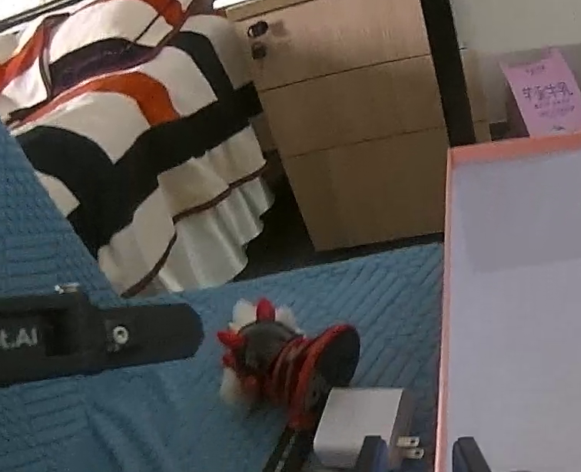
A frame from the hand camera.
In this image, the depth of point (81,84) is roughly 948 millimeters.
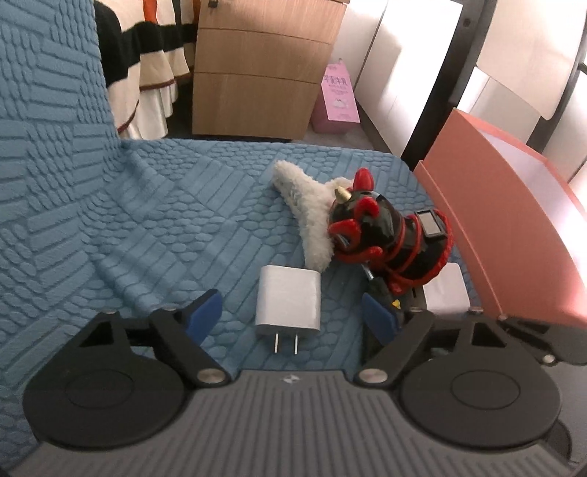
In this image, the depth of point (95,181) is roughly 223 millimeters.
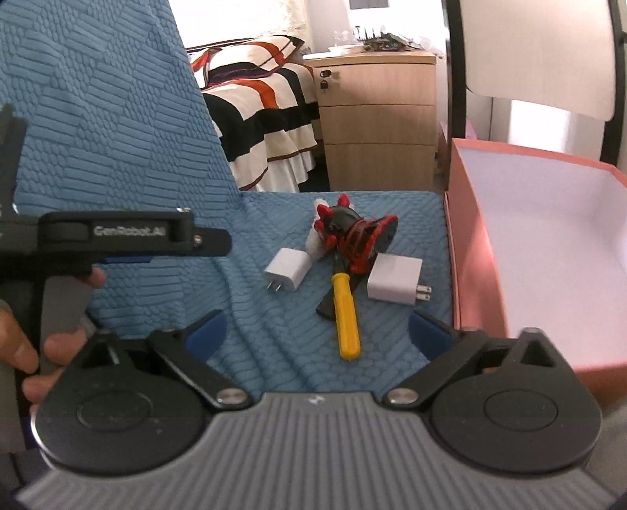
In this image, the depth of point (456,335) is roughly 86 millimeters.
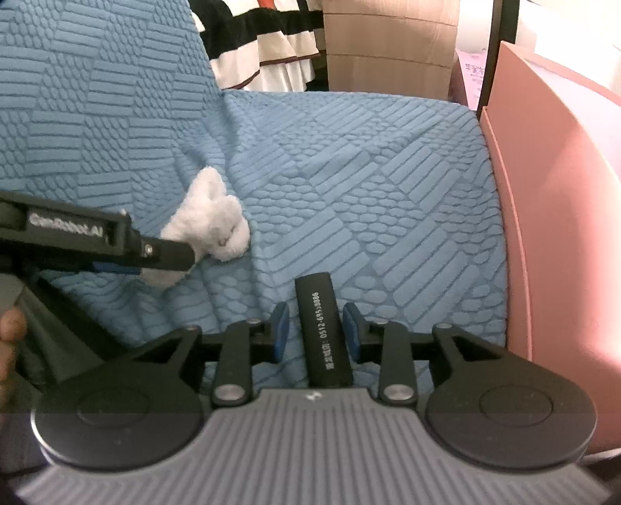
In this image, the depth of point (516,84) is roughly 173 millimeters.
